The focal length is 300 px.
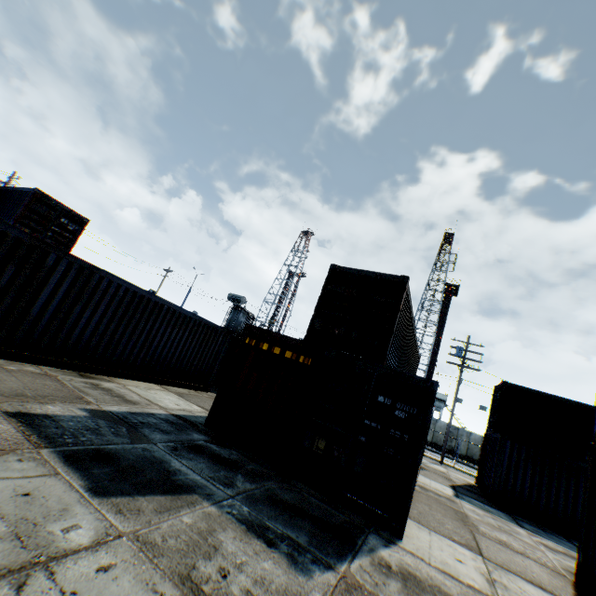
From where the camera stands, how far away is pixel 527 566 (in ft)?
22.0

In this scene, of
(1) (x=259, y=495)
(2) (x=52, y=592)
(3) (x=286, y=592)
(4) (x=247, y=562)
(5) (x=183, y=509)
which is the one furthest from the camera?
(1) (x=259, y=495)

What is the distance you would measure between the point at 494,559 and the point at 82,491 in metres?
8.06

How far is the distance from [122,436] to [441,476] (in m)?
16.4

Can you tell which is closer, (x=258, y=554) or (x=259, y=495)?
(x=258, y=554)

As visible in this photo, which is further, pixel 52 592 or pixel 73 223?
pixel 73 223

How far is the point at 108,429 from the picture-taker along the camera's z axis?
548 cm

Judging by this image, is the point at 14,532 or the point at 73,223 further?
the point at 73,223

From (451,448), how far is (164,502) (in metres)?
39.9

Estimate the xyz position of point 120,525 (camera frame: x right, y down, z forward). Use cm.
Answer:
(-188, 241, 315)

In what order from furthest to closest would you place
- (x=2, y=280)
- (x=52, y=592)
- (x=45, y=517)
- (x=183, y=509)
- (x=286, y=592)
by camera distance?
(x=2, y=280) → (x=183, y=509) → (x=286, y=592) → (x=45, y=517) → (x=52, y=592)

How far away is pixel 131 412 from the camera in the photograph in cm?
699

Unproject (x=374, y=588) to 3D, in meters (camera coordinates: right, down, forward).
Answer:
(0.97, 3.65, 3.75)

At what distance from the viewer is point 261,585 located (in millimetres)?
3062

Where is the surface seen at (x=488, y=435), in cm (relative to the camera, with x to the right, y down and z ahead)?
(1096, 791, 1716)

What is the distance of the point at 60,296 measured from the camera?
807 cm

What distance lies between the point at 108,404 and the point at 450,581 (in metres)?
7.38

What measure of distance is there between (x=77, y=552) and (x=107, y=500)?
91 cm

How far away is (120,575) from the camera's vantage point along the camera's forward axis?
2553 millimetres

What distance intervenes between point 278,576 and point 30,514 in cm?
259

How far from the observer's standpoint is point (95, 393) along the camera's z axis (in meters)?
7.35

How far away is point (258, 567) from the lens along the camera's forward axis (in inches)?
130

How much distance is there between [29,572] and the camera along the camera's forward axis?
2285mm
